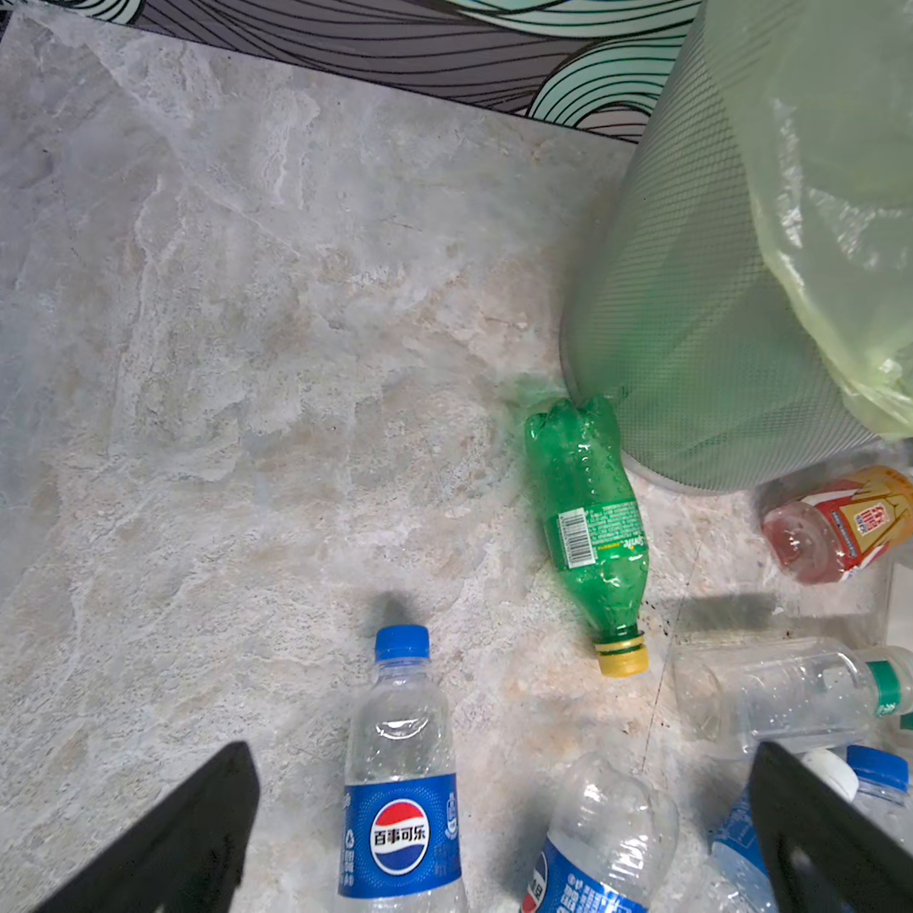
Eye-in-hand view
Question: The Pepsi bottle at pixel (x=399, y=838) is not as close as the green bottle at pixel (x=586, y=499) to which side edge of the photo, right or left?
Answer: right

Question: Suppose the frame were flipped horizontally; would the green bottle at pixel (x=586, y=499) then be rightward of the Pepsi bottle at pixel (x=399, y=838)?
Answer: no

